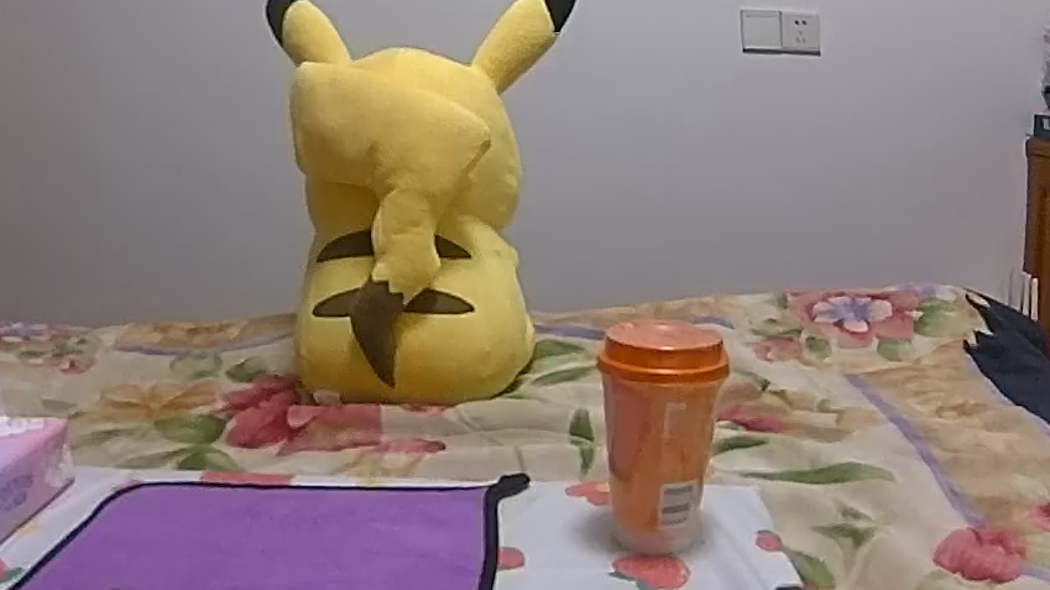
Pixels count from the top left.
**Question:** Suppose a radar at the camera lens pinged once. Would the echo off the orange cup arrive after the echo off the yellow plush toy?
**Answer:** No.

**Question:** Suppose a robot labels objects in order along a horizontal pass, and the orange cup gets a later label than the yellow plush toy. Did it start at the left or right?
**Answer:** Left.

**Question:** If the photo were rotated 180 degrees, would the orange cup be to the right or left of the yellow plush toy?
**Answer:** Left.

